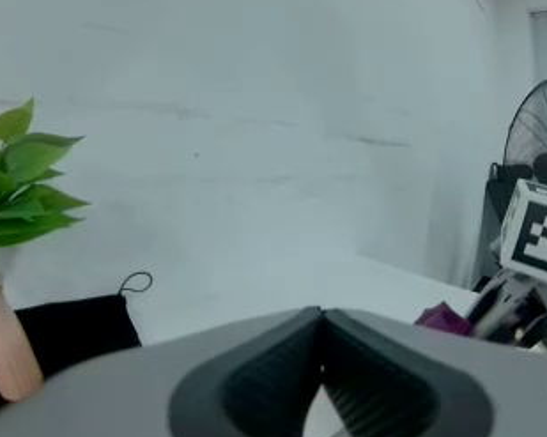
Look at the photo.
How far away does pixel column 369, row 393 sit from the point where this was shot?
Answer:
7 centimetres.
In terms of depth, which comes first from the camera: pixel column 347, row 9 or pixel column 264, row 68?
Answer:
Pixel column 264, row 68.
how far away is pixel column 262, row 122 from the camera in this shot
Answer:
47 centimetres.
Tell me how far into the scene pixel column 331, row 218 sits, measured from the camera.
Answer:
62 centimetres.
